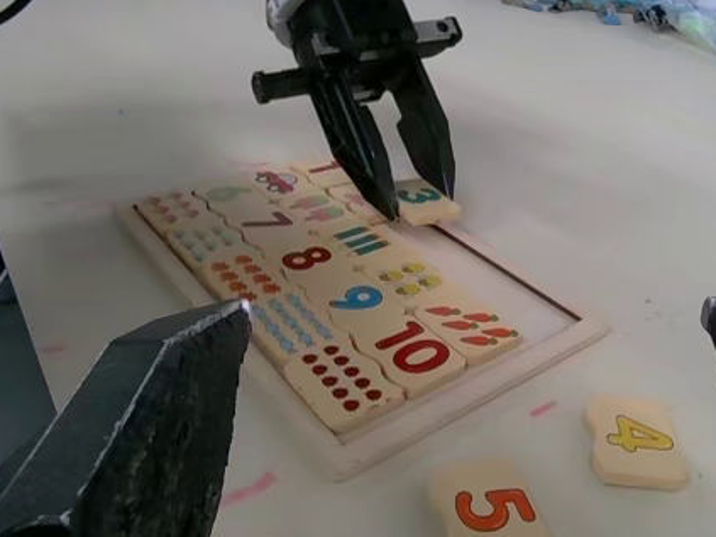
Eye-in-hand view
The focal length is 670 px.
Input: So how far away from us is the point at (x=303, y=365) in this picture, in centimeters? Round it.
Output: I'd estimate 23 centimeters.
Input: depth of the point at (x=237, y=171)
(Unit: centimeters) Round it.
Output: Approximately 37 centimeters.
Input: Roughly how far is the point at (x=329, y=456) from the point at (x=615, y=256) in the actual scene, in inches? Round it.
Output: They're about 7 inches apart.
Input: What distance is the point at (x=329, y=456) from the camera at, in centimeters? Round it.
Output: Estimated at 20 centimeters.
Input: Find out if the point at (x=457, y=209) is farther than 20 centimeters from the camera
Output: Yes
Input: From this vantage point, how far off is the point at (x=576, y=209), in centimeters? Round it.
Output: It's roughly 34 centimeters from the lens.
